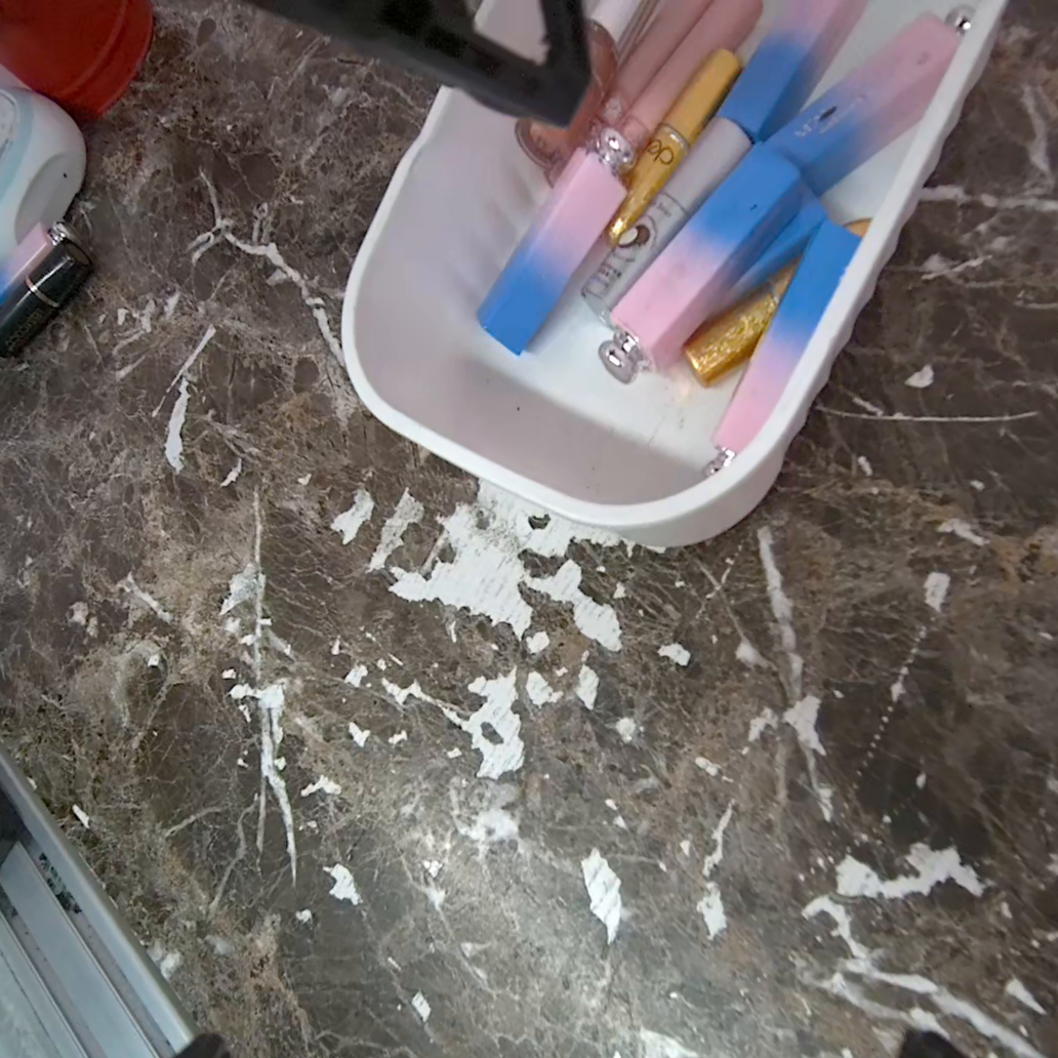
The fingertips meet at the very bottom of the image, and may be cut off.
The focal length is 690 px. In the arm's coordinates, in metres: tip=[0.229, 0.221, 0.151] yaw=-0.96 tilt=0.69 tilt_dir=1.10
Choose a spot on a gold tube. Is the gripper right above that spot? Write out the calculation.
Gold tube: at (667, 147)
Going straight down, the gripper lands at: (722, 838)
Offset right in the image ≈ -0.015 m
Offset up in the image ≈ 0.239 m
Image right, in the arm's axes = (cos(yaw), sin(yaw)) = (cos(-0.96), sin(-0.96)) = (0.574, -0.819)
Image up, in the arm's axes = (-sin(yaw), cos(yaw)) = (0.819, 0.574)
Move = offset right * image right + offset up * image up = -0.015 * (0.574, -0.819) + 0.239 * (0.819, 0.574) = (0.187, 0.149) m
New position = tip + move = (0.229, 0.221) + (0.187, 0.149) = (0.416, 0.370) m
Distance to move = sqrt(0.187^2 + 0.149^2) = 0.239 m
Lined up (within 0.02 m)? 0.239 >= 0.02, so no
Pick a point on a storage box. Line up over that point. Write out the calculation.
Storage box: at (600, 450)
Going straight down, the gripper lands at: (722, 838)
Offset right in the image ≈ -0.045 m
Offset up in the image ≈ 0.134 m
Image right, in the arm's axes = (cos(yaw), sin(yaw)) = (cos(-0.96), sin(-0.96)) = (0.574, -0.819)
Image up, in the arm's axes = (-sin(yaw), cos(yaw)) = (0.819, 0.574)
Move = offset right * image right + offset up * image up = -0.045 * (0.574, -0.819) + 0.134 * (0.819, 0.574) = (0.084, 0.114) m
New position = tip + move = (0.229, 0.221) + (0.084, 0.114) = (0.313, 0.335) m
Distance to move = sqrt(0.084^2 + 0.114^2) = 0.142 m
Already lined up (within 0.02 m)? 0.142 >= 0.02, so no
